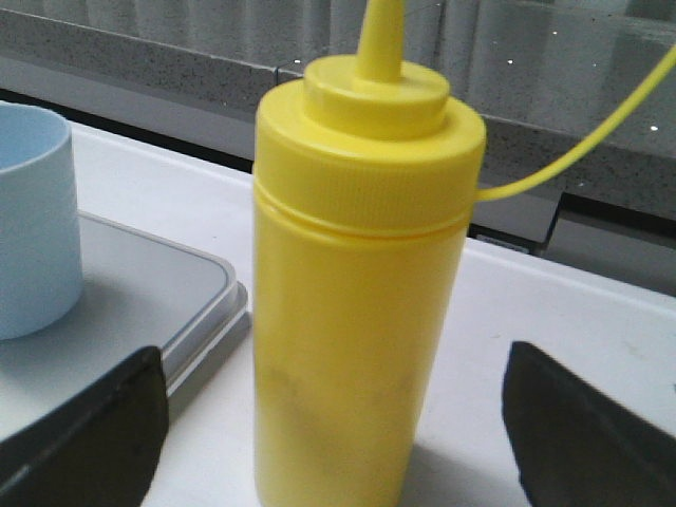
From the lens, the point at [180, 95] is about 45.1 cm away.
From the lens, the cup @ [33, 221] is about 20.1 cm away.
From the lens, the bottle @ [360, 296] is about 13.0 cm away.
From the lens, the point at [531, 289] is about 35.0 cm away.
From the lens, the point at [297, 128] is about 12.1 cm away.
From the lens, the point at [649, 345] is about 31.3 cm away.
